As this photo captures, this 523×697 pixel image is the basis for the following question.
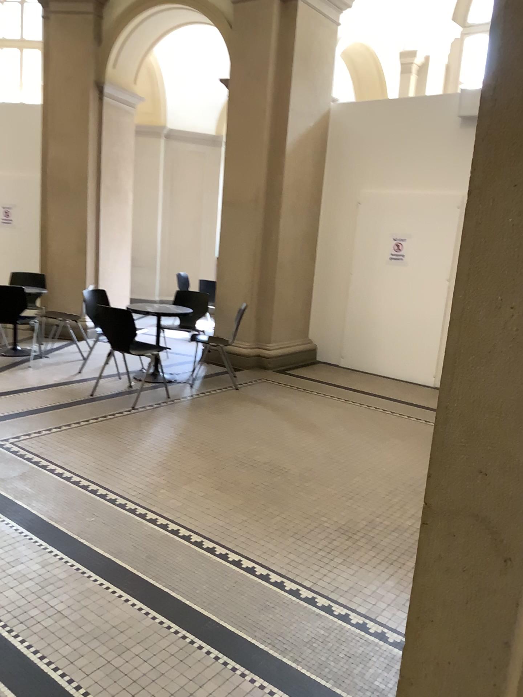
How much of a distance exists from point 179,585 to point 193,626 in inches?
10.4

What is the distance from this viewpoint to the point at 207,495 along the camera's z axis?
10.9 feet

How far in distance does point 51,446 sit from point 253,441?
54.9 inches

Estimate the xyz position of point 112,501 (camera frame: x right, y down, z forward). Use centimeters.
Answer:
(-82, 84, 314)

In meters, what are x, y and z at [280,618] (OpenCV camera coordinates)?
(0.07, 1.07, 2.28)

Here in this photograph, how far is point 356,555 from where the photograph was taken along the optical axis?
2.79 metres

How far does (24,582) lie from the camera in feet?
7.82

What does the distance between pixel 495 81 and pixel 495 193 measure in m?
0.16

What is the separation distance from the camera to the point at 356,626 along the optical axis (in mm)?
2264

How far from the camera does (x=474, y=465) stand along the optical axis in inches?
37.3

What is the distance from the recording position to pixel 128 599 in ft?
7.64

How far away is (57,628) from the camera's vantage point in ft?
6.96

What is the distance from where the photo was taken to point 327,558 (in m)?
2.74

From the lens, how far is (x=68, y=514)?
2961 millimetres

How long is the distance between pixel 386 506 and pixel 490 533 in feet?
8.24

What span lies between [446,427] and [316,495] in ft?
8.42

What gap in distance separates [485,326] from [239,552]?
2.12 meters

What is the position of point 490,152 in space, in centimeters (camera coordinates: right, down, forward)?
(35, -30, 88)
